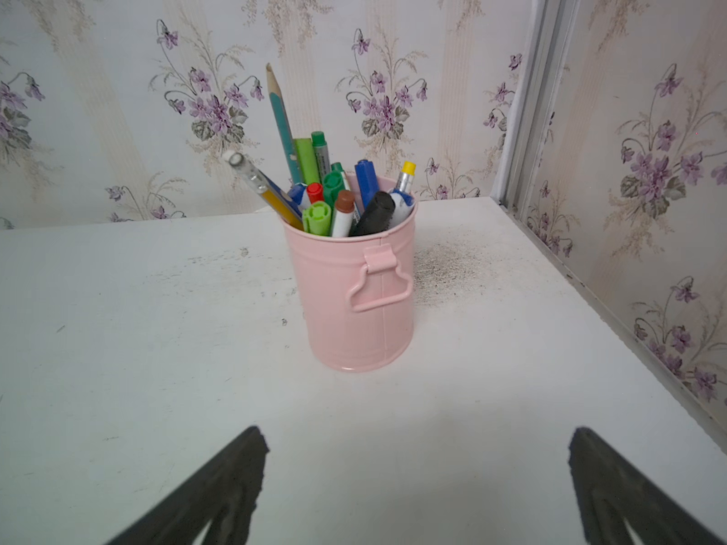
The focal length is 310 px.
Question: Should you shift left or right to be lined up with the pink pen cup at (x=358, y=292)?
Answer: left

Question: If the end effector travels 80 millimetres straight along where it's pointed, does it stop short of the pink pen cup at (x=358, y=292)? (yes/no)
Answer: yes

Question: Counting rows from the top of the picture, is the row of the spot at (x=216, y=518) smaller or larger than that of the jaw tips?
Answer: larger

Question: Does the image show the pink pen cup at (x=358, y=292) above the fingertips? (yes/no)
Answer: yes

